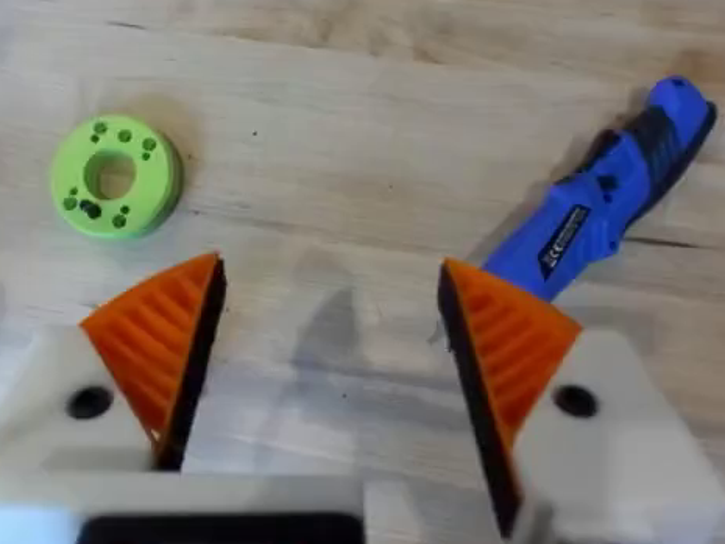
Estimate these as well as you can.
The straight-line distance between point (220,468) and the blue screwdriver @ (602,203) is 29.8 centimeters.
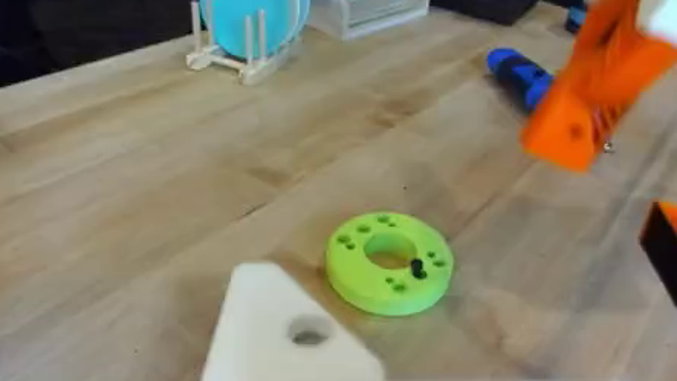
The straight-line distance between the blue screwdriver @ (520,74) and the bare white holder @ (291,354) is 57.2 centimeters.
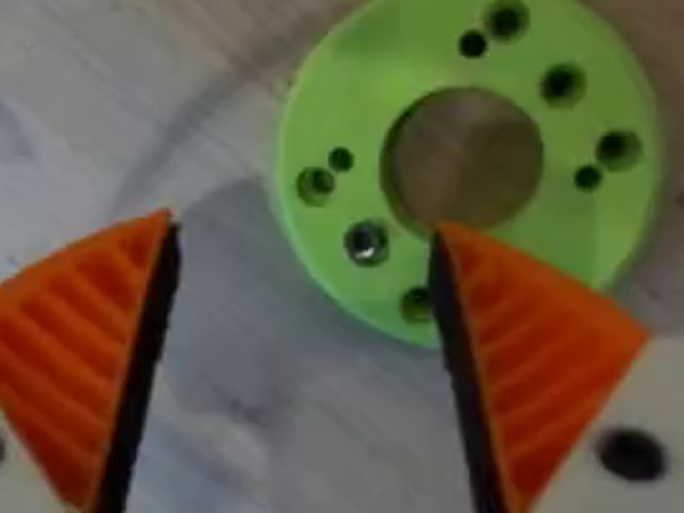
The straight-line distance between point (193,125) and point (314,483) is 10.4 centimeters.
